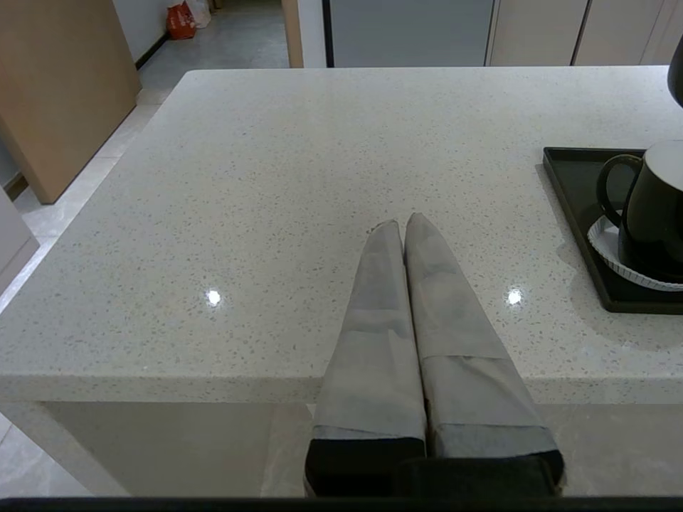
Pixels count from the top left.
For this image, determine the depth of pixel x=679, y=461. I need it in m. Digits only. 0.941
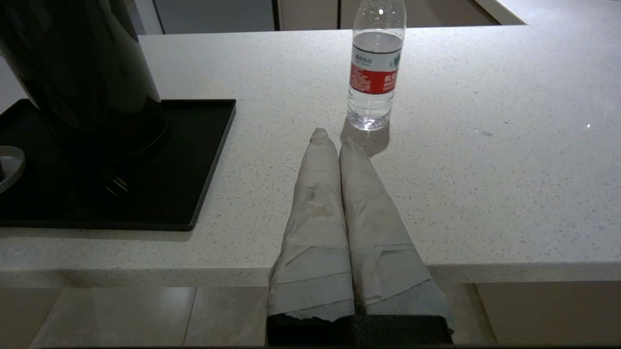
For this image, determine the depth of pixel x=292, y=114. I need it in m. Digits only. 0.497
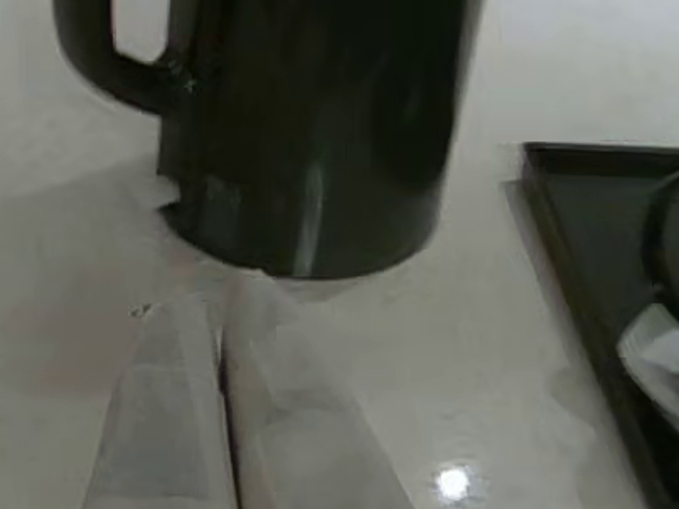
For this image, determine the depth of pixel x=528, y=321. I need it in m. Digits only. 0.495
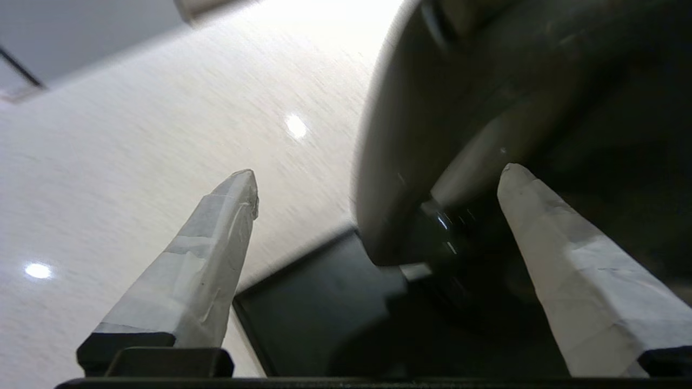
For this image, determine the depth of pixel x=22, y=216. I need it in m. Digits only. 0.301
